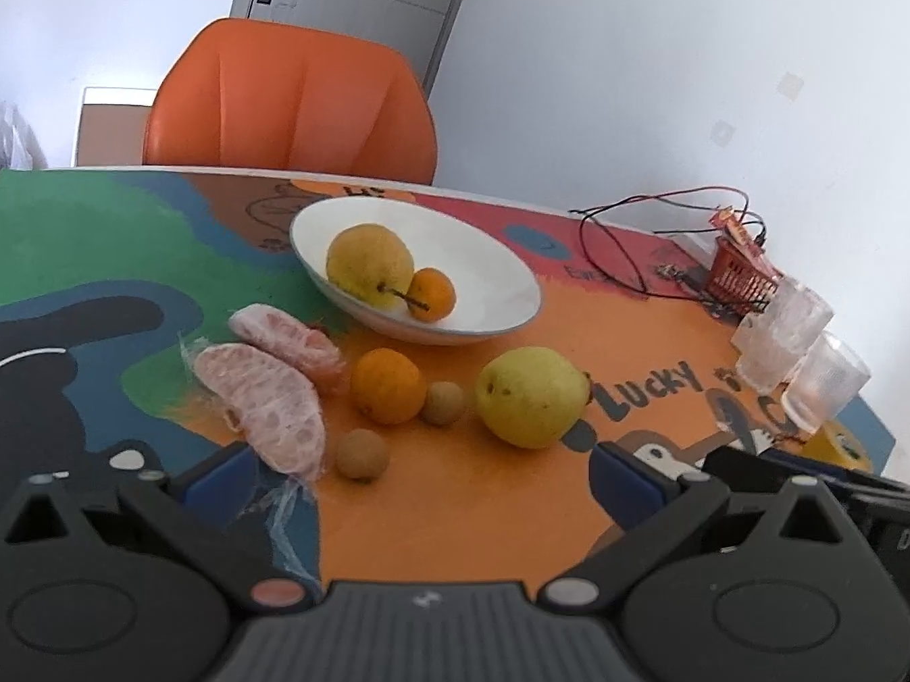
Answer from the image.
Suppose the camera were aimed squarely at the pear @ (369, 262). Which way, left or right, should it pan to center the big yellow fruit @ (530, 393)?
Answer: Right.
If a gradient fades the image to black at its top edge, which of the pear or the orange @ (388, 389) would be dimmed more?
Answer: The pear.
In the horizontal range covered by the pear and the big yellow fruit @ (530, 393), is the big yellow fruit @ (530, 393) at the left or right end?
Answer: Right.
